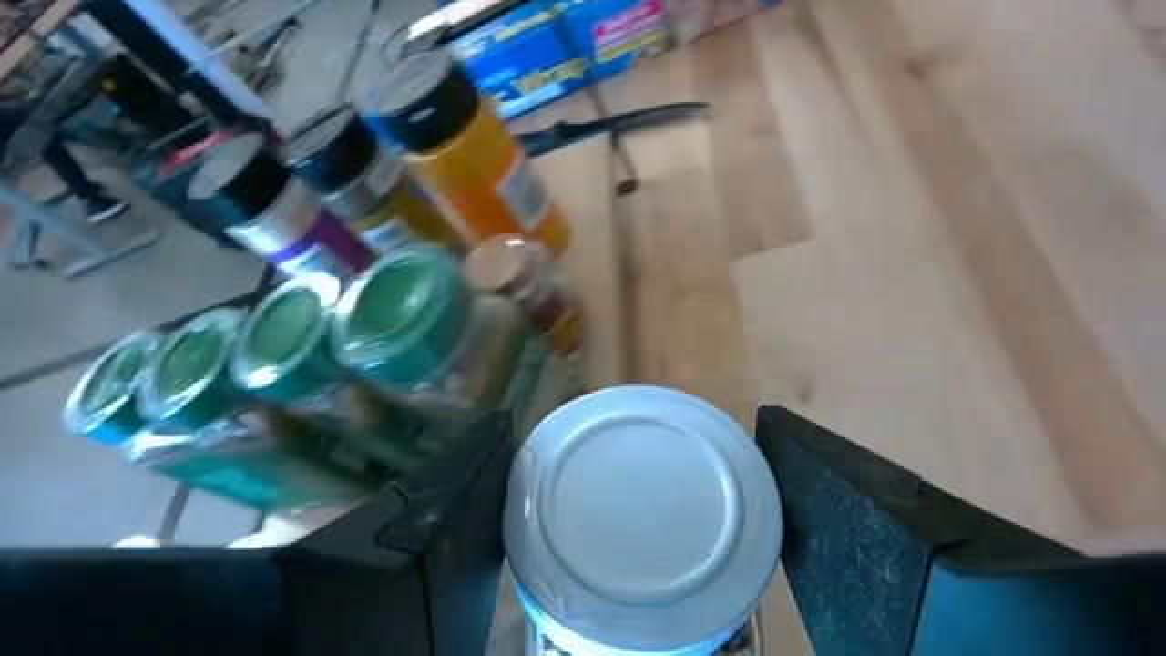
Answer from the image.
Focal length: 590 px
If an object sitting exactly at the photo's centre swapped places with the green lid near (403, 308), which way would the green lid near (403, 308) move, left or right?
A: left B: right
B
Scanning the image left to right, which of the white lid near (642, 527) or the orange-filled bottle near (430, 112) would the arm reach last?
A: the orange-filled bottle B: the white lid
B
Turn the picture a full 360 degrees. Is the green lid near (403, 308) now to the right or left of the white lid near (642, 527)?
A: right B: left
B
